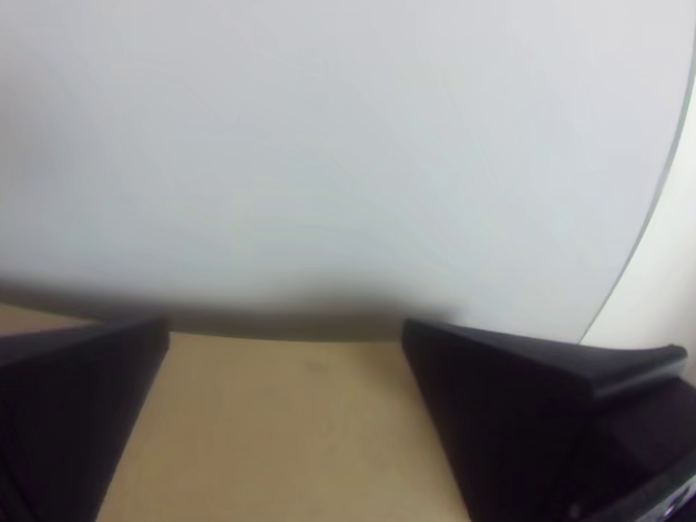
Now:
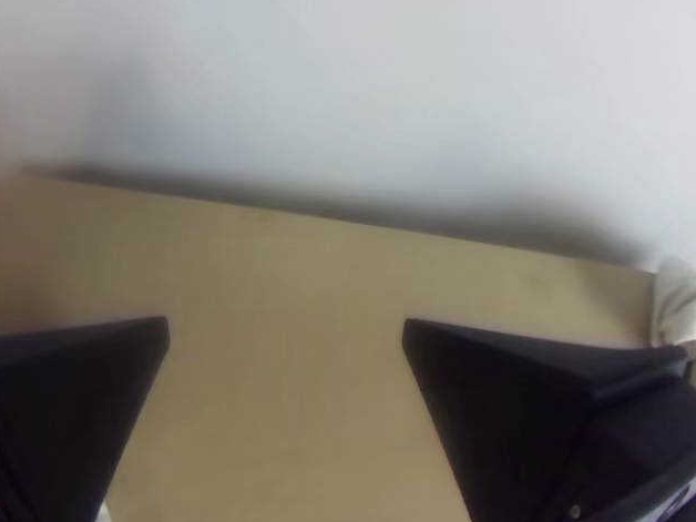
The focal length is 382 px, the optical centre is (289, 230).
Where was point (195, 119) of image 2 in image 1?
[44, 238]
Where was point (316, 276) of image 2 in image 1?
hidden
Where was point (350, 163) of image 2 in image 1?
[169, 274]
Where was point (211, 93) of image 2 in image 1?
[54, 218]
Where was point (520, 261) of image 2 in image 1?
[302, 352]
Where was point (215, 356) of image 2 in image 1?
hidden
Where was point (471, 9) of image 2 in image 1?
[252, 148]
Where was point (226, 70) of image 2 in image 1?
[64, 200]
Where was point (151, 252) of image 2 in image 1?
hidden
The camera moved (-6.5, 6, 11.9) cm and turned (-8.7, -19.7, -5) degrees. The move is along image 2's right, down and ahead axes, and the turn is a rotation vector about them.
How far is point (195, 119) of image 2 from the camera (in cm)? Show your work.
Match in image 1: (44, 238)
Lens distortion: too large to triangulate
Depth by eye ≈ 54.9 cm
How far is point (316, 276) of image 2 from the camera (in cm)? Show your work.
Match in image 1: hidden, so can't triangulate
Depth by eye ≈ 35.3 cm
